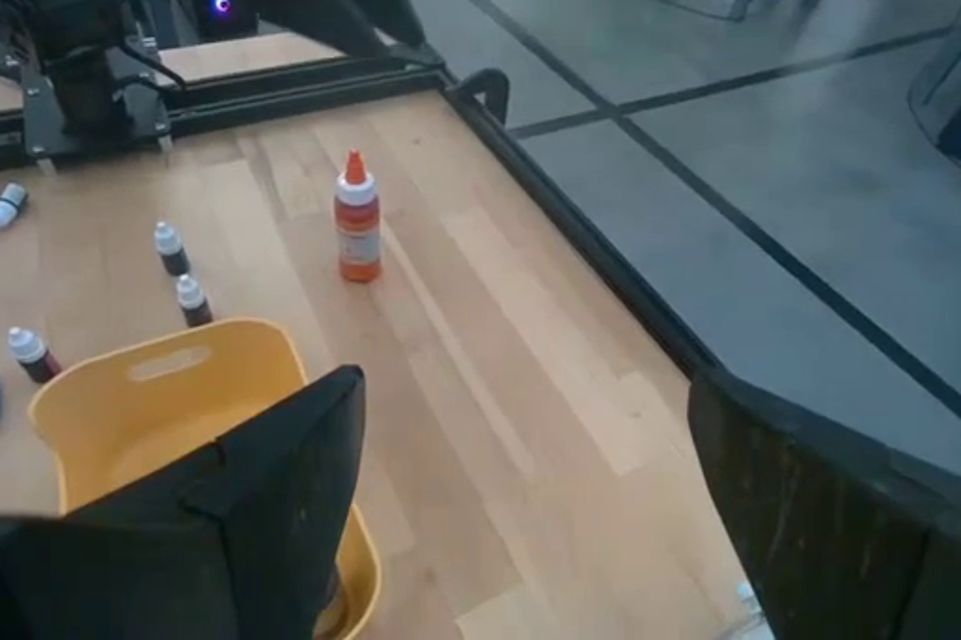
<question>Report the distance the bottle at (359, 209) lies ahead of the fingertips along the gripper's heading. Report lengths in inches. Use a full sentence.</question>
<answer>Along the tool axis, the bottle at (359, 209) sits beyond the tool tip by 14.1 inches.</answer>
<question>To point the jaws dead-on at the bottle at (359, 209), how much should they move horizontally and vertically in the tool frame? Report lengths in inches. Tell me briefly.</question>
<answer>Shift 3.7 inches to the left and 1.5 inches down.</answer>
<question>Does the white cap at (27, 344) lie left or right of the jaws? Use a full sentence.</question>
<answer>To bring the tool in line with the white cap at (27, 344), nudge it left.</answer>
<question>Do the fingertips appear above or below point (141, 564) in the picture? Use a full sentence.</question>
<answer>The fingertips appear above point (141, 564) in the picture.</answer>
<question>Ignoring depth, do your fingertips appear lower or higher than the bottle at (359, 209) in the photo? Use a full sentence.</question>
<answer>In the photo, the fingertips appear lower than the bottle at (359, 209).</answer>
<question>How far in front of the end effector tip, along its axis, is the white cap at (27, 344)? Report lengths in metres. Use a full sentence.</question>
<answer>Looking down the gripper's axis, the fingertips are behind the white cap at (27, 344) by 0.270 metres.</answer>
